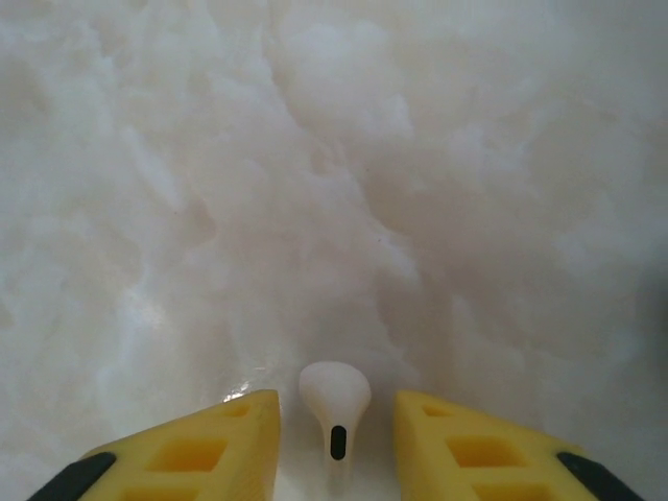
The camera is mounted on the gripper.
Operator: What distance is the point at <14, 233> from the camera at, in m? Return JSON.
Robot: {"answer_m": 0.129}
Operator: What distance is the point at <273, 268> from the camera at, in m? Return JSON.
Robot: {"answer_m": 0.104}
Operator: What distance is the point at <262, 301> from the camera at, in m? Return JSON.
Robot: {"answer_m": 0.105}
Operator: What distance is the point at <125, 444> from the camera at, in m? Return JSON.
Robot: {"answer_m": 0.067}
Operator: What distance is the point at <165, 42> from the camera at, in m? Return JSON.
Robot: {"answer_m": 0.117}
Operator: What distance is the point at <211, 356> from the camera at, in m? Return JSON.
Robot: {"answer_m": 0.108}
